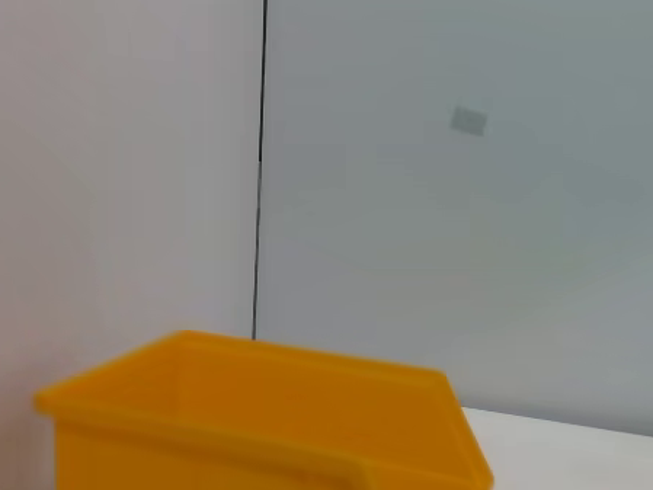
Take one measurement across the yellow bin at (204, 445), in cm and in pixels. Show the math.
Real size ≈ 23.2 cm
Opposite edges: (57, 447), (477, 447)
Size in the image = 477 − 57 = 420 px
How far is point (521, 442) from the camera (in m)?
0.735
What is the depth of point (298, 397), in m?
0.552
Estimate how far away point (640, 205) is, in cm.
76.8
